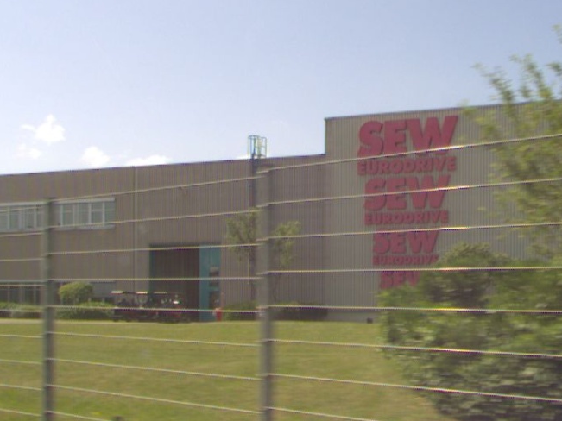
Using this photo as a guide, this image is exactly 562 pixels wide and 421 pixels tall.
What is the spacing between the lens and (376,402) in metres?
8.08

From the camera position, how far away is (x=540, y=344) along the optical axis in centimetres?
615

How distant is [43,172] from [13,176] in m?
2.86

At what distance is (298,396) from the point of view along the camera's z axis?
28.5ft

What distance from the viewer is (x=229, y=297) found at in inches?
2221

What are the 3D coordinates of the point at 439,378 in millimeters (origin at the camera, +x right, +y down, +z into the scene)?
(1416, 1431, 7337)

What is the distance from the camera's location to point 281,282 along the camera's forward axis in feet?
16.9

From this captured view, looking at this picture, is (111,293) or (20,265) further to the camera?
(20,265)

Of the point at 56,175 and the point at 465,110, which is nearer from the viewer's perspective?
the point at 465,110

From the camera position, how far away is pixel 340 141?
53.3 meters

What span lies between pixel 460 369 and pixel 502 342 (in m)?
0.50

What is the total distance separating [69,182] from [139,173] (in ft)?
20.2

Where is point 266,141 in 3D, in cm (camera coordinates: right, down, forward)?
(-73, -422, 5640)

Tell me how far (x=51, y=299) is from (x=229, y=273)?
49753 mm

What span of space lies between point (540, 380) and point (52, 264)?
392cm

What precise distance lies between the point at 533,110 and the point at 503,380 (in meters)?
5.30

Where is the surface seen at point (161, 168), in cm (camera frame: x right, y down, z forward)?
(-780, -263, 6001)

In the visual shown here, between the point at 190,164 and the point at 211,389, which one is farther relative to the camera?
the point at 190,164

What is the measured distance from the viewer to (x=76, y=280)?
6749mm

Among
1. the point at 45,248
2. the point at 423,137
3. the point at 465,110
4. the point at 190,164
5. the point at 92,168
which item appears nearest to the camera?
the point at 45,248

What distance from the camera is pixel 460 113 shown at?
11499mm

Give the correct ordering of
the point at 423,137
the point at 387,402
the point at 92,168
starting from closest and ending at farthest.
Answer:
the point at 387,402
the point at 423,137
the point at 92,168

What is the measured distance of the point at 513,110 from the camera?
1063cm
